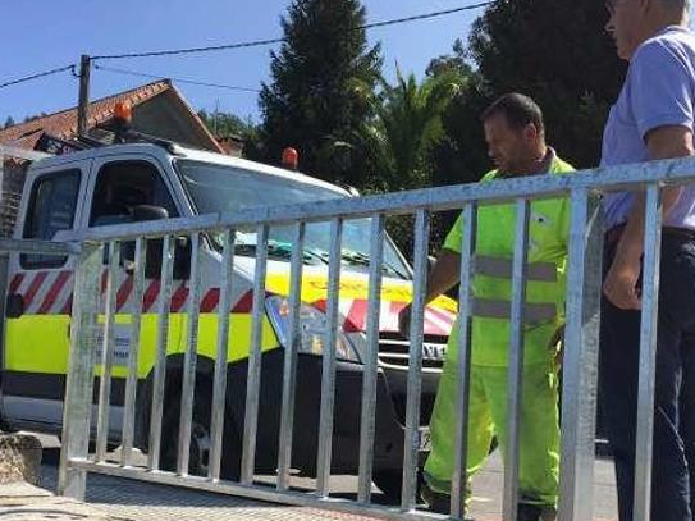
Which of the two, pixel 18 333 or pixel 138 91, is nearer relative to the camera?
pixel 18 333

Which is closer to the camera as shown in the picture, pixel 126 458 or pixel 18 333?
pixel 126 458

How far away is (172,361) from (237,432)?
560mm

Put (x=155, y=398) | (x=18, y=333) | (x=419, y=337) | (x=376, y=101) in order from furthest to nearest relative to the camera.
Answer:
(x=376, y=101), (x=18, y=333), (x=155, y=398), (x=419, y=337)

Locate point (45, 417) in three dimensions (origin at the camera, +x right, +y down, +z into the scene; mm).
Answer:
(-1933, 1008, 6985)

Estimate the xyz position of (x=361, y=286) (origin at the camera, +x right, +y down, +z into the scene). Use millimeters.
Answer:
(73, 133, 5609)

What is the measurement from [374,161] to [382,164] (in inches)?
60.4

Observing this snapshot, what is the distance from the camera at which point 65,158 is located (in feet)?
24.2

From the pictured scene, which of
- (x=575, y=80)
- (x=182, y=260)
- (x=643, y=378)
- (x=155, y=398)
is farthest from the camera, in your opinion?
(x=575, y=80)

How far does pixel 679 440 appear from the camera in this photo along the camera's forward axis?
8.63 feet

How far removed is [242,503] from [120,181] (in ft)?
8.55

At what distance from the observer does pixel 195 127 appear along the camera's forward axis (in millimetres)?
37981

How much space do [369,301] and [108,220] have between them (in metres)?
4.15

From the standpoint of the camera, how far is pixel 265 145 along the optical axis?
36.3m

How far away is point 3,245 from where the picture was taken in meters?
4.53

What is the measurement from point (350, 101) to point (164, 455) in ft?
104

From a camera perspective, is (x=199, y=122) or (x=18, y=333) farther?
(x=199, y=122)

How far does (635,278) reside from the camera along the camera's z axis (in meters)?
2.67

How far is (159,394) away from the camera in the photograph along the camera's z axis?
3.83 metres

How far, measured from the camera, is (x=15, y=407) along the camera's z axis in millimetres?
7263

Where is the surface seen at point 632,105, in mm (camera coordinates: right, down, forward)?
(764, -415, 2880)

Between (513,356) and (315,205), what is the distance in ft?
2.83

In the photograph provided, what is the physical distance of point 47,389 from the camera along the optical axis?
273 inches
